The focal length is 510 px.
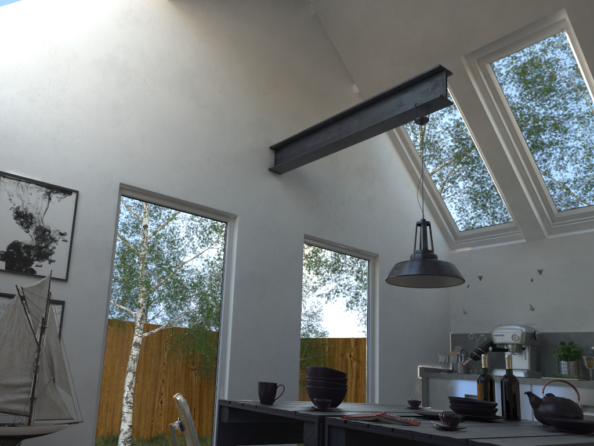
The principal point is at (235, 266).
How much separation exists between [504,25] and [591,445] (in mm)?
3373

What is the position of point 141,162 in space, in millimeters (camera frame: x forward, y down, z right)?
(3514, -720, -637)

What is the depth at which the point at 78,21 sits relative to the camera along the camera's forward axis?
3372mm

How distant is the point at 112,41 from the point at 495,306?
4.25 meters

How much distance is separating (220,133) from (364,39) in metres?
1.83

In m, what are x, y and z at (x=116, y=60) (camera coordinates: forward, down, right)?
(3.50, -1.42, -0.80)

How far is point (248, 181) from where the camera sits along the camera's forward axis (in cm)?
405

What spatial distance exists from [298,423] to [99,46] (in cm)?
278

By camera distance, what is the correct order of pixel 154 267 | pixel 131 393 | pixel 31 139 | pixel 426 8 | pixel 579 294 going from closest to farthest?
pixel 31 139, pixel 131 393, pixel 154 267, pixel 426 8, pixel 579 294

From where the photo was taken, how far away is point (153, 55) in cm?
368

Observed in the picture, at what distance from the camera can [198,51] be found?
3.92m

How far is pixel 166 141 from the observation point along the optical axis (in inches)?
144

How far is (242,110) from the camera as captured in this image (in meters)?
4.11

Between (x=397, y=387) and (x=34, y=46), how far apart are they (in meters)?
4.07

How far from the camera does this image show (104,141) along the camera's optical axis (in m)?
3.37

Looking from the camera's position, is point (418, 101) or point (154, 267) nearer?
point (418, 101)

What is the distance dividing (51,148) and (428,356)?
4.03 m

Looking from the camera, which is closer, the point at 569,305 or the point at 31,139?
the point at 31,139

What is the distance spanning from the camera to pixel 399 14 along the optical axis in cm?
435

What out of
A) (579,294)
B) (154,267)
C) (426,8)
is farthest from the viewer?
(579,294)

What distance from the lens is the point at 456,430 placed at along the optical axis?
196 centimetres

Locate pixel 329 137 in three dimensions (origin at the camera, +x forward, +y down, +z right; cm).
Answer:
(373, -95, 71)
